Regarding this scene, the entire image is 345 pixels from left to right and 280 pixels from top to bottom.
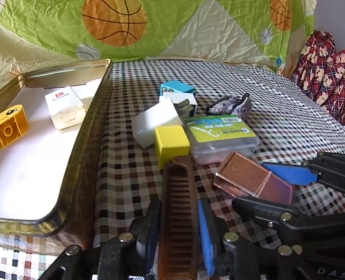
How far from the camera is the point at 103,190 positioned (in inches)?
5.17

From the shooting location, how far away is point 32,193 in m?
0.111

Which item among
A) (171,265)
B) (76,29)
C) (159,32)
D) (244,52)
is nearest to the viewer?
(171,265)

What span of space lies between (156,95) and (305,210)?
0.855ft

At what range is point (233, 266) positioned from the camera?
2.21 inches

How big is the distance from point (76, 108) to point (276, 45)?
26.35 inches

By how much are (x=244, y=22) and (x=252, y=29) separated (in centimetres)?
3.9

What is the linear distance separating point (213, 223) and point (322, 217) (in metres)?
0.070

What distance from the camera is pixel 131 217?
0.386 feet

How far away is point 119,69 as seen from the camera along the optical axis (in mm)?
379

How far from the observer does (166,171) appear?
13.4 centimetres

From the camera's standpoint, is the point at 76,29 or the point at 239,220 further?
the point at 76,29

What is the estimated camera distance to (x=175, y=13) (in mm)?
370

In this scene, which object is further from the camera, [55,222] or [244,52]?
[244,52]

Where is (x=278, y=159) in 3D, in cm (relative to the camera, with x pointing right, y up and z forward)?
(12.7, -2.1, 18.6)

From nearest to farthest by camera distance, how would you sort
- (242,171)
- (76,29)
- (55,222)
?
1. (55,222)
2. (242,171)
3. (76,29)

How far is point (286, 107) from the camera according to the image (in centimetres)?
33.1

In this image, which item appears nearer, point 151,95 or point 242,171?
point 242,171

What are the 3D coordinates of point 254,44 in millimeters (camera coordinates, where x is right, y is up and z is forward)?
(268, 329, 495)

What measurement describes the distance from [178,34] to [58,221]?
47.5 centimetres

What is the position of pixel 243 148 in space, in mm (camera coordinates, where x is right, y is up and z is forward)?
(69, -8, 164)

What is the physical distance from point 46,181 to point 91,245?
7.2cm

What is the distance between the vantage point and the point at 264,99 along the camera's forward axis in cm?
34.0
